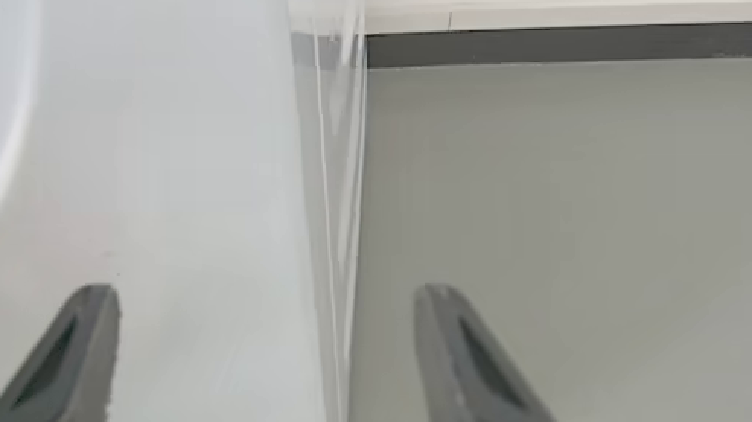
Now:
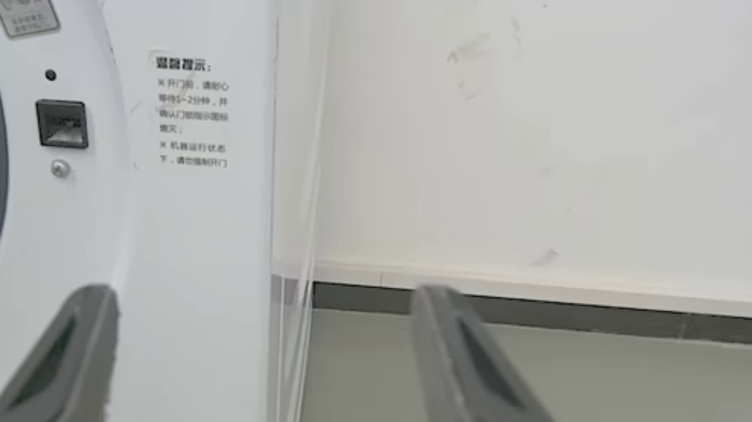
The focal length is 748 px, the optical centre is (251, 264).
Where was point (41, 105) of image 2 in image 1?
out of view
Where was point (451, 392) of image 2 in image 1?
on the gripper
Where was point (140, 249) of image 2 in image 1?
out of view
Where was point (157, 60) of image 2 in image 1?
out of view
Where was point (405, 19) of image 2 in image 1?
out of view
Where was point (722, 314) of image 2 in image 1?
out of view
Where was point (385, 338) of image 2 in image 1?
[456, 93]
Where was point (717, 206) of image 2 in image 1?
out of view
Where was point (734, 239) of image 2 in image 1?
out of view
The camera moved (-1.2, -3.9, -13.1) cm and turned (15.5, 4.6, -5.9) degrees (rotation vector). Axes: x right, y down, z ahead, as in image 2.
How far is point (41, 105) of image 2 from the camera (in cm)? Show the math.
Match in image 1: out of view, so can't triangulate
Estimated depth ≈ 33.6 cm
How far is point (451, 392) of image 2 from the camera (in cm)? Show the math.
Match in image 1: it moves with the camera, so can't triangulate
Estimated depth ≈ 9.2 cm
